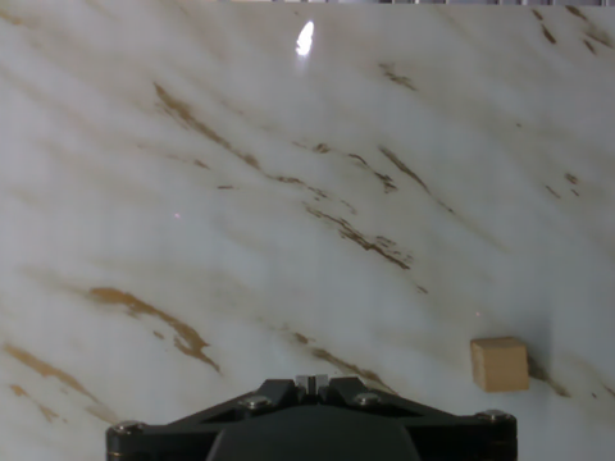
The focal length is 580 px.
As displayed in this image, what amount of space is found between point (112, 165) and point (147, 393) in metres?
0.166

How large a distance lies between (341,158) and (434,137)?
0.229ft

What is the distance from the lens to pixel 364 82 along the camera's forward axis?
1.379 feet

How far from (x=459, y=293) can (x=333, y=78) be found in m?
0.181

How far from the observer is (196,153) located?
422 mm

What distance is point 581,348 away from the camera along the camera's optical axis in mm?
416

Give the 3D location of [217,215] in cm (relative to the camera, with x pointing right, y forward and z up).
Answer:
(-6.6, 42.1, 1.1)

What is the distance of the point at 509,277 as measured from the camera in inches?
16.43

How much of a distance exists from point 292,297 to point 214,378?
81 millimetres

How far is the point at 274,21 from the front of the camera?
0.421 metres

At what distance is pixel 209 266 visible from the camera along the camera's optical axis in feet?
1.382

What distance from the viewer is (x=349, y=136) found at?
42.0cm

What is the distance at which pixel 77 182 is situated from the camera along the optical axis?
0.423 m

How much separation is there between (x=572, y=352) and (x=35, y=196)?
0.403 meters

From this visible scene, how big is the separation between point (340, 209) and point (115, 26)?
20.9 centimetres

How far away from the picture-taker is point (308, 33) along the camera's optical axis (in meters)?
0.421

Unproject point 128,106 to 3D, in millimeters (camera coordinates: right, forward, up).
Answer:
(-129, 423, 90)

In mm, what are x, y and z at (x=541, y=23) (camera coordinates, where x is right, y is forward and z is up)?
(171, 419, 151)
